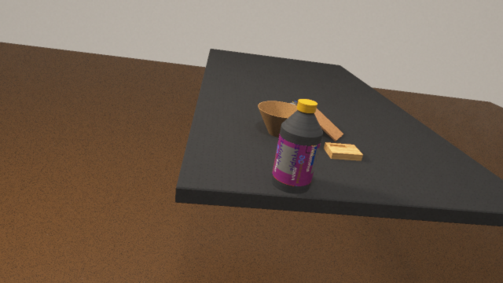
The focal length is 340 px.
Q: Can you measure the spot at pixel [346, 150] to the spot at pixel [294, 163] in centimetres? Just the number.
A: 22.1
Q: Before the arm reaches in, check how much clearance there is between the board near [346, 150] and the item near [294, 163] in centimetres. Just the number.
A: 11.8
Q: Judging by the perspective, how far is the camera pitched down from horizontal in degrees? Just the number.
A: 24
